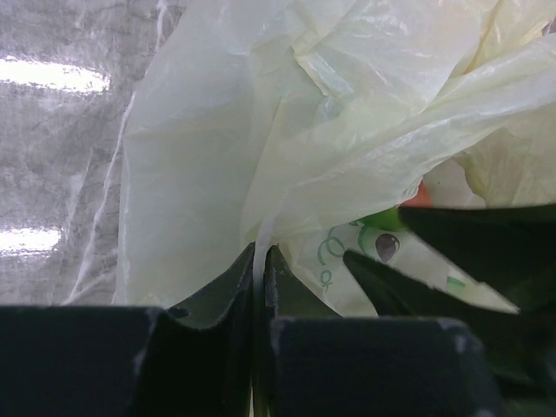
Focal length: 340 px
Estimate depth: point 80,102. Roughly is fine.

approximately 160 mm

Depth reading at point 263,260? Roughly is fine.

approximately 122 mm

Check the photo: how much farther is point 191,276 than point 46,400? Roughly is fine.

approximately 156 mm

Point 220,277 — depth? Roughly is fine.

approximately 103 mm

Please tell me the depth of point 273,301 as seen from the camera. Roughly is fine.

approximately 85 mm

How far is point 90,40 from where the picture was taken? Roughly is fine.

approximately 156 mm

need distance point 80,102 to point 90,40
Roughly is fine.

approximately 29 mm

